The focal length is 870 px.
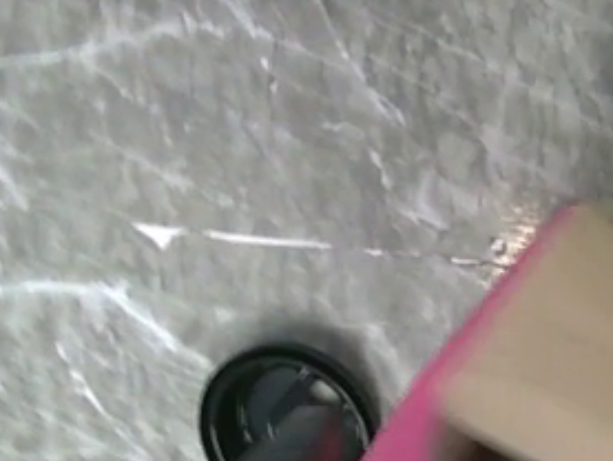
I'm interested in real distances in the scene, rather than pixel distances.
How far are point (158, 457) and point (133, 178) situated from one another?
5.51 inches

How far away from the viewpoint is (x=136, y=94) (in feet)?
1.389

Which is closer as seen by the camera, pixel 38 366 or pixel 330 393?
pixel 330 393

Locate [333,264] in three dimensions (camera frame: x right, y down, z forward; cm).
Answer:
(1.3, 1.6, 40.0)

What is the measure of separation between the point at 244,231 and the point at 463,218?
4.07 inches

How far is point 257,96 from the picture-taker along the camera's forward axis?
402 mm

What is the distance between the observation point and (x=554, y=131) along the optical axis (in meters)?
0.357

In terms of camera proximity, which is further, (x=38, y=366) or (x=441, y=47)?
(x=38, y=366)

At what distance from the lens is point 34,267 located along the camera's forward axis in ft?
1.496

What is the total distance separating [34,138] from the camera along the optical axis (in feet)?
1.463

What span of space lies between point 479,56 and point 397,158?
0.055 metres

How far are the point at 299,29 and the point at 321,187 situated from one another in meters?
0.068

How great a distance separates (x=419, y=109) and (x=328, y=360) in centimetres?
11.8

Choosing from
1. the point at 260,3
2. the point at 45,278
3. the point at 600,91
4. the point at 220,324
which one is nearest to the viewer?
the point at 600,91

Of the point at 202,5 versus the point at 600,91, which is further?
the point at 202,5

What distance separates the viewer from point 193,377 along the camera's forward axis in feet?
1.420

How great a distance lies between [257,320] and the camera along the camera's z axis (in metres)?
0.416

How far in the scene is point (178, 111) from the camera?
417 millimetres

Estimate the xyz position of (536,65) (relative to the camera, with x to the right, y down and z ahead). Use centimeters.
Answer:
(9.5, -6.8, 35.6)

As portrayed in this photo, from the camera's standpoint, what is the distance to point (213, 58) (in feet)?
1.338

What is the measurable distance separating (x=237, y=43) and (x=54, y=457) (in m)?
0.235

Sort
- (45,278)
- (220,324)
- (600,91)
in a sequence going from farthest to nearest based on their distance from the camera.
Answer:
(45,278), (220,324), (600,91)

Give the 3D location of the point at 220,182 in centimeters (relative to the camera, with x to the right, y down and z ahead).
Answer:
(-3.8, -2.1, 41.4)
